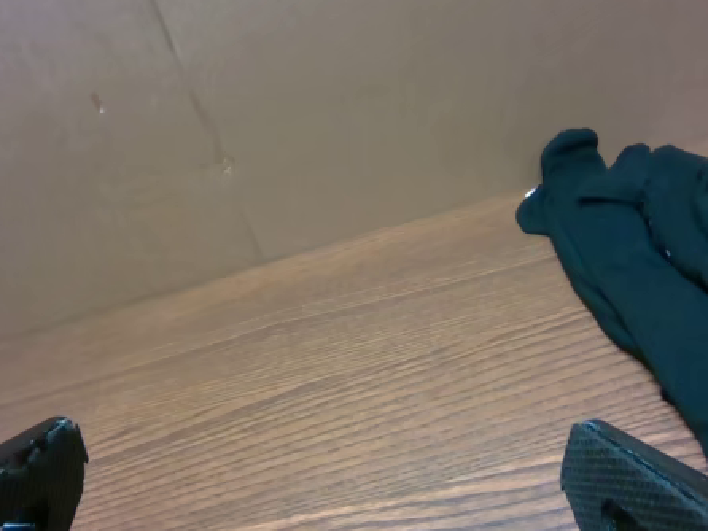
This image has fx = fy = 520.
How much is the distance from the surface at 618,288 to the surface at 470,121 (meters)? 0.277 meters
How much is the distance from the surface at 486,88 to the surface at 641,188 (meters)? 0.199 meters
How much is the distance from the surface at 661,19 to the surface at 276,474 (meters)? 0.577 meters
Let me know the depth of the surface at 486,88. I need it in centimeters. 56.5 centimeters
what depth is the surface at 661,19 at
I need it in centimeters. 54.6 centimeters
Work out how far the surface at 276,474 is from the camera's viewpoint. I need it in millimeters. 339 millimeters
